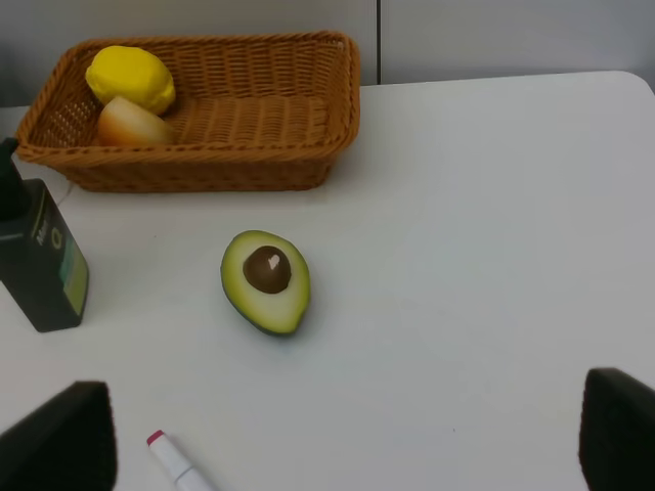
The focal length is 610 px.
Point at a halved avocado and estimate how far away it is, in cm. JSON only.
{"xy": [267, 281], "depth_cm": 44.1}
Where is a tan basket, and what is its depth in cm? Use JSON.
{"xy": [206, 169], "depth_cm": 53.4}
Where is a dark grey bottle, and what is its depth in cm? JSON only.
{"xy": [41, 261], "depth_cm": 41.8}
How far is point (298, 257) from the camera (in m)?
0.46
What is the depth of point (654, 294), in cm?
46.1
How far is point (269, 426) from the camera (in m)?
0.41
